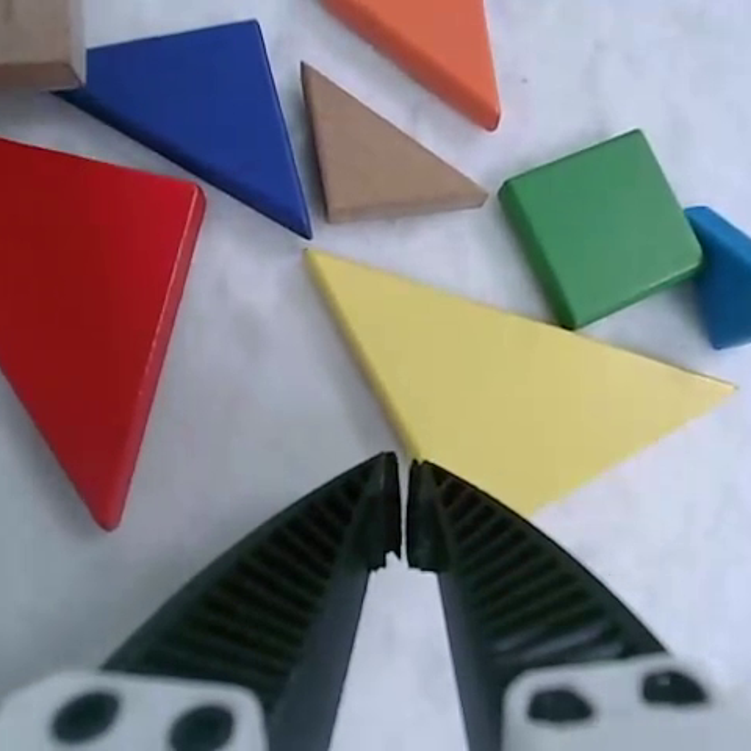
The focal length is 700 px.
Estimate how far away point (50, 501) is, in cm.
13.5
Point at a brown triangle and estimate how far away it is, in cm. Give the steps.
Position in the image: (379, 176)
Opposite edges: (330, 221), (396, 128)
Size in the image = sqrt((396 - 330)^2 + (221 - 128)^2) = 114 px
Real size ≈ 2.5 cm
Distance from the camera = focal length * real size / size in the image = 700 * 2.5 / 114 = 15.4 cm
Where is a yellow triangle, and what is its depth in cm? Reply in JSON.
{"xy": [521, 406], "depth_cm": 15.2}
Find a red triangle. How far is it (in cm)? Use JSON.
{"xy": [63, 251], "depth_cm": 13.6}
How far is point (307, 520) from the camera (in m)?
0.110
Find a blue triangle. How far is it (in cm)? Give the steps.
Position in the image: (191, 94)
Opposite edges: (184, 166), (260, 35)
Size in the image = sqrt((260 - 184)^2 + (166 - 35)^2) = 151 px
Real size ≈ 3.2 cm
Distance from the camera = focal length * real size / size in the image = 700 * 3.2 / 151 = 14.8 cm
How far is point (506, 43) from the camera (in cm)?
16.3
